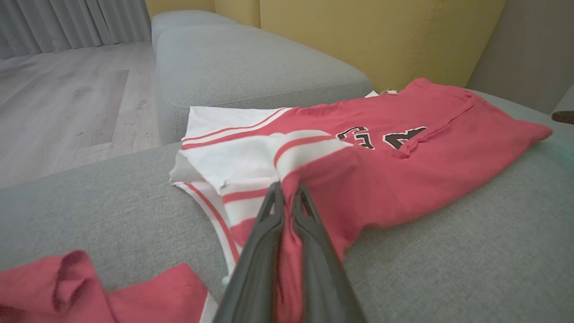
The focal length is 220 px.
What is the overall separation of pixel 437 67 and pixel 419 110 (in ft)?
1.239

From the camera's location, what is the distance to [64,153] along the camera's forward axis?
85.1 centimetres

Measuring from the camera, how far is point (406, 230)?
0.154 m

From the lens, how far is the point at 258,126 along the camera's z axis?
27.7cm

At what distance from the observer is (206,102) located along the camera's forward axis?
444 millimetres

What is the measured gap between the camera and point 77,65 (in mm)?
1839

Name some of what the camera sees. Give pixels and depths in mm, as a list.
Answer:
- yellow backrest [358,35]: 665 mm

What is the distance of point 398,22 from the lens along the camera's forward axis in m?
0.546

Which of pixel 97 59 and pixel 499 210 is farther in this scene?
pixel 97 59

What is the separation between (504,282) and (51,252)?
297 millimetres

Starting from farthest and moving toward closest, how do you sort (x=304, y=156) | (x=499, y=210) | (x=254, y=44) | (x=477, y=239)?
(x=254, y=44)
(x=499, y=210)
(x=477, y=239)
(x=304, y=156)

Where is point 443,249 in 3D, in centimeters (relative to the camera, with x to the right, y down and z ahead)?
(10.4, 5.2, 14.3)

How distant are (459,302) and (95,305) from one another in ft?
0.613

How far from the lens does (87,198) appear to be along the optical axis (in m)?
0.185

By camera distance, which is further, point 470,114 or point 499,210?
point 470,114

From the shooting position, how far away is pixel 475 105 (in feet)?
0.954

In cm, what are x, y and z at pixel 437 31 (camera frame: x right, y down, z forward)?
(35.8, -33.6, 50.7)

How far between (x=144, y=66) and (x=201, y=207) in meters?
2.152
